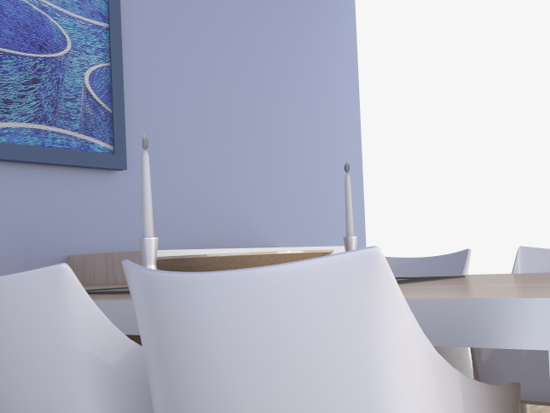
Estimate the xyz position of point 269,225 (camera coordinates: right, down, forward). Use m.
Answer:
(-0.03, 0.10, 4.05)

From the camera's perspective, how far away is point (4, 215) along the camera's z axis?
2.88 m

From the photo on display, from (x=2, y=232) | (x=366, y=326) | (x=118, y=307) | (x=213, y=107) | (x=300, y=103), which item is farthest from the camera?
(x=300, y=103)

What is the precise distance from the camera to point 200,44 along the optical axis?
3.76 meters

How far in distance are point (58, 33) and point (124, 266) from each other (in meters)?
2.20

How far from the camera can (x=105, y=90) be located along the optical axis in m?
3.20

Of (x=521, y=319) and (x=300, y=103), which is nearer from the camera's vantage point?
(x=521, y=319)

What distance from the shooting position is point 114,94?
3237mm

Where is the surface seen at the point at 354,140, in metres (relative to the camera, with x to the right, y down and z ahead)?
(0.50, -0.41, 4.73)

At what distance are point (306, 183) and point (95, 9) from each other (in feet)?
5.23

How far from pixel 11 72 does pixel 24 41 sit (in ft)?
0.45

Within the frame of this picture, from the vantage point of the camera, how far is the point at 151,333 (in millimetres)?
1024

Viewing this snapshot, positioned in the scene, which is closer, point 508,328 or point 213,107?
point 508,328

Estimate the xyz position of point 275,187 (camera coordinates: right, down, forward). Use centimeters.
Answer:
(1, -10, 411)

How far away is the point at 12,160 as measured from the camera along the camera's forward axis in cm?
287

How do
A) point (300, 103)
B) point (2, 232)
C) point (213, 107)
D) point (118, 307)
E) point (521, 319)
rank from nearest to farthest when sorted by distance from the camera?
point (521, 319)
point (118, 307)
point (2, 232)
point (213, 107)
point (300, 103)

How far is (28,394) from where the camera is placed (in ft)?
4.05

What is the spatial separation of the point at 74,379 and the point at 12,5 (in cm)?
209

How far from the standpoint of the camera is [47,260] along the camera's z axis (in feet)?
9.86

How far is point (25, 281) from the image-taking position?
121 cm

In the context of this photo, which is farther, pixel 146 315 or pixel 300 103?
pixel 300 103

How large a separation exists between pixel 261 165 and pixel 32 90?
1392mm

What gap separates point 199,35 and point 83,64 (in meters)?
0.78
